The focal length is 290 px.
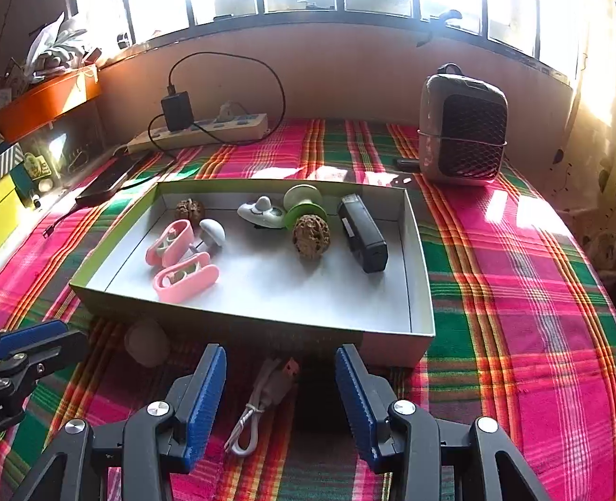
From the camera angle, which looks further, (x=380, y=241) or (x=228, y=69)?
(x=228, y=69)

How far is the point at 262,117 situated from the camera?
0.45 m

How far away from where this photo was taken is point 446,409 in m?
0.14

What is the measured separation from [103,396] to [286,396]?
0.12 metres

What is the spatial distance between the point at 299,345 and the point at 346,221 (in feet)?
0.37

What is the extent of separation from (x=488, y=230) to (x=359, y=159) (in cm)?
19.1

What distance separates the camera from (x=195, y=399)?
0.246 feet

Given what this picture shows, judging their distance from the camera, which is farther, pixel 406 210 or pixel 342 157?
pixel 342 157

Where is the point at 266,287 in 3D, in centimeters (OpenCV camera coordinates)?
(-2.9, 2.6, 20.3)

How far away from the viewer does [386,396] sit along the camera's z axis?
82mm

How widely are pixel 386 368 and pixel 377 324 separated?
0.03 m

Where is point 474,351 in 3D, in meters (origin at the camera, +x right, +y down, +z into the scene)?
(0.112, 0.063, 0.161)

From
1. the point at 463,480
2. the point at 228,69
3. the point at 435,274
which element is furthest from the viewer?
the point at 228,69

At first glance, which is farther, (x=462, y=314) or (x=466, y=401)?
(x=462, y=314)

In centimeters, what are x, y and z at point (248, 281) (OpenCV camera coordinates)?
(-4.3, 2.2, 20.8)

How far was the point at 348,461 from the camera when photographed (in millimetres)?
117

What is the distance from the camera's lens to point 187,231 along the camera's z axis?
0.757 feet

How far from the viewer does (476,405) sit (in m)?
0.13

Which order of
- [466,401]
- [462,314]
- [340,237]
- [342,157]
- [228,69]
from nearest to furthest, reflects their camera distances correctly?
[466,401] < [462,314] < [340,237] < [342,157] < [228,69]

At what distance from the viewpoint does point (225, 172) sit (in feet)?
1.13

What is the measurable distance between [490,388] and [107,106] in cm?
78.1

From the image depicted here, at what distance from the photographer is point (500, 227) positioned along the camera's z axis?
26.3cm

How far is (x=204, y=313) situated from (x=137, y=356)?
0.06m
